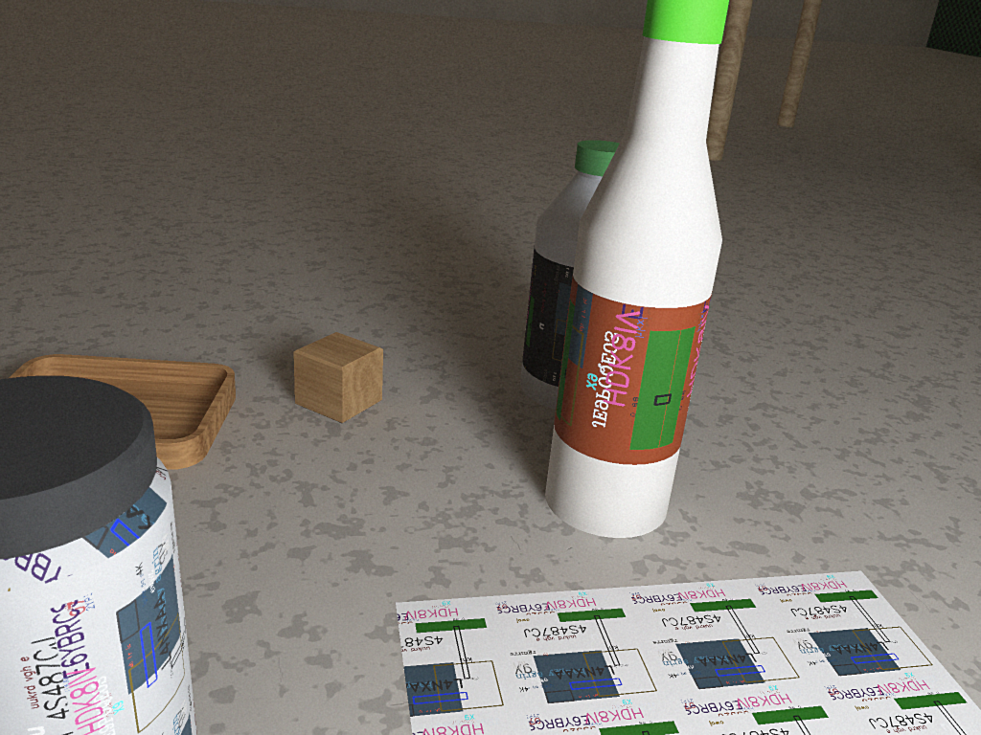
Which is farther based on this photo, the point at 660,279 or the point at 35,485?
the point at 660,279

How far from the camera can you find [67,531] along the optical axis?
0.186 metres

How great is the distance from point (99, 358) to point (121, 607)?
0.321 m

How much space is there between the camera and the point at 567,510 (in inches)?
15.85

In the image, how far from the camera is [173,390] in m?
0.484

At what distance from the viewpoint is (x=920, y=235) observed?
0.908m

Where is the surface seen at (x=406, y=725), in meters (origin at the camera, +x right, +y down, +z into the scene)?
(-0.029, 0.122, 0.294)

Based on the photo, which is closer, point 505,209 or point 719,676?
point 719,676

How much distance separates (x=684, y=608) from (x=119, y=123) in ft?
3.300

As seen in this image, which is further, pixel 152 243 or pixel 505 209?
pixel 505 209

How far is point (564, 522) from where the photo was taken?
0.406m

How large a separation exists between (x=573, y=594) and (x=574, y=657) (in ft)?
0.118

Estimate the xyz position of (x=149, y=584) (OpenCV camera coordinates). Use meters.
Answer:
(-0.082, 0.052, 0.209)

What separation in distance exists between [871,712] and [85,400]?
0.937 feet

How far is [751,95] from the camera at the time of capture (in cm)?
179.1

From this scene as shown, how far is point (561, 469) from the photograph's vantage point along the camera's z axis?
39.9cm

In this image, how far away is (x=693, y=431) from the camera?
0.494 metres

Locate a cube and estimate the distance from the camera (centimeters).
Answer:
[338, 376], 45.9 centimeters
